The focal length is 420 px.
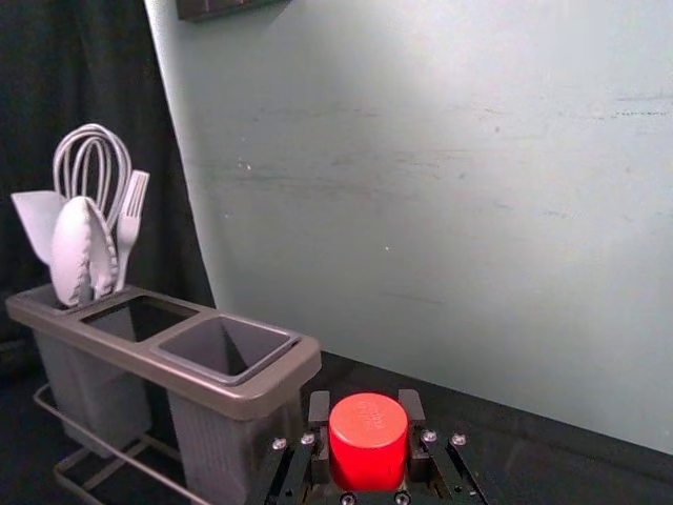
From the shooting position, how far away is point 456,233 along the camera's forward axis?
2.348ft

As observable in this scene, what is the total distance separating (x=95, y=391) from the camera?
0.29m

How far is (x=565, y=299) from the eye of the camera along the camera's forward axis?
0.66 metres

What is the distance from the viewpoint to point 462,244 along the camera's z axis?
717mm

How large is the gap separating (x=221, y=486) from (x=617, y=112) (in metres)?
0.64

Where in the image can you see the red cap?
(368, 436)

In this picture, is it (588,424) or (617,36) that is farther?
(588,424)

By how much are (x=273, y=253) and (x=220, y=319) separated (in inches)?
27.61

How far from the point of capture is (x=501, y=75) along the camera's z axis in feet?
2.00

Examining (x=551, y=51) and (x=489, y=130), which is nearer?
(x=551, y=51)

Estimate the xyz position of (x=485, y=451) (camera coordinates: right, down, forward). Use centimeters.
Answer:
(13.0, 17.3, 35.8)

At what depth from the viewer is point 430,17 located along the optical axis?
2.072 feet

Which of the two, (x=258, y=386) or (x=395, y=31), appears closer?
(x=258, y=386)

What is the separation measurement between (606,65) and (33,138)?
3.270 ft

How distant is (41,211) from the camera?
0.31m

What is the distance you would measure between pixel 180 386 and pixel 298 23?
730 millimetres

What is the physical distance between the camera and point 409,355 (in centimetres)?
84.4

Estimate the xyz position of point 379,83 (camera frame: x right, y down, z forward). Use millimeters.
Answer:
(74, -290, 706)
